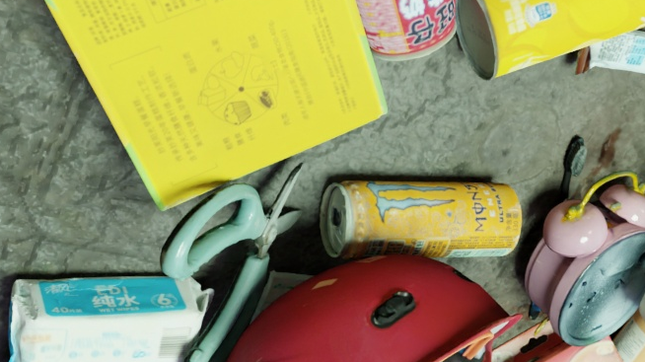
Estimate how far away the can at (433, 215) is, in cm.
68.1
